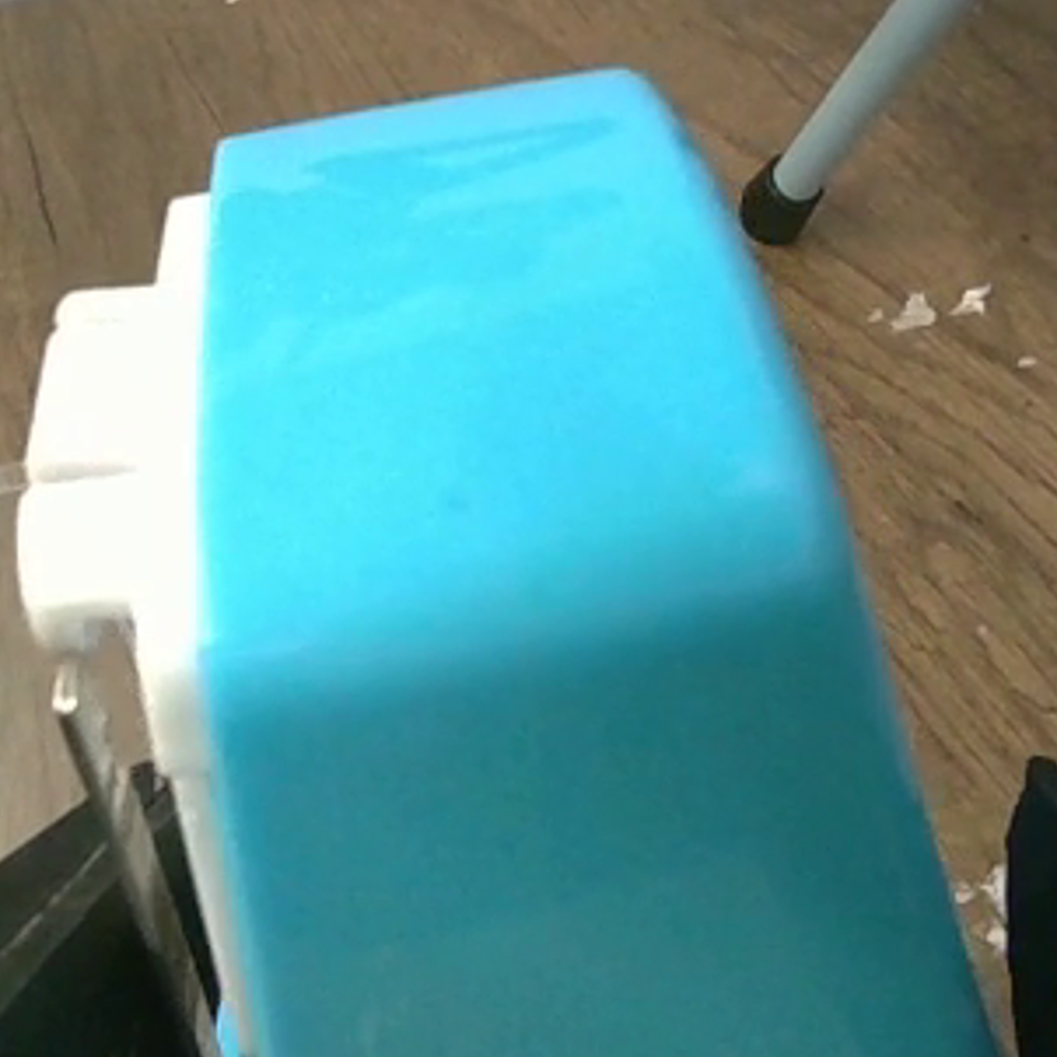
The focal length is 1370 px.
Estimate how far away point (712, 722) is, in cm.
5.3
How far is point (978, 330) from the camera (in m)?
0.355
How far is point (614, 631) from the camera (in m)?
0.051
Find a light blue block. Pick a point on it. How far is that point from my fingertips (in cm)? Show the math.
Where the fingertips would meet: pixel (617, 849), depth ≈ 9.5 cm
Light blue block: pixel (589, 880), depth ≈ 5.5 cm
Forward = object depth - fingertip depth = 5.5 - 9.5 = -4.0 cm
Right of the fingertips ≈ -0.2 cm
Down from the fingertips ≈ -1.3 cm
Distance = √(forward² + right² + down²) = √((-4.0)² + (-0.2)² + (-1.3)²) = 4.2 cm
